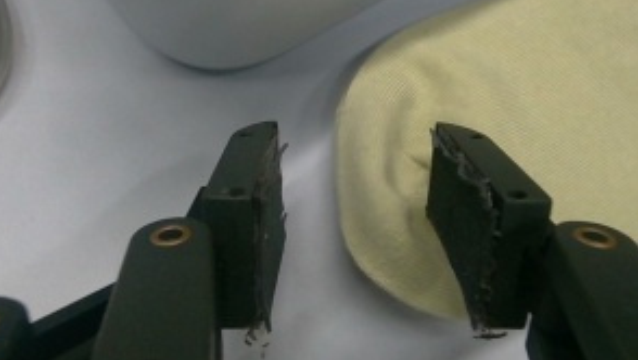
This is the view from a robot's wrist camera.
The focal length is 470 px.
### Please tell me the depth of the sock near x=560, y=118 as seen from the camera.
4.7 inches.

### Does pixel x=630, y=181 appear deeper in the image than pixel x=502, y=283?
Yes.

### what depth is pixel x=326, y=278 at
4.3 inches.

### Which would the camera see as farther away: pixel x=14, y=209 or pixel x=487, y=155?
Pixel x=14, y=209.

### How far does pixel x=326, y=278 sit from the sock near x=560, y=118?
2.8 inches.

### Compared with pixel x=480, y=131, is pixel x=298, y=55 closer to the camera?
No.

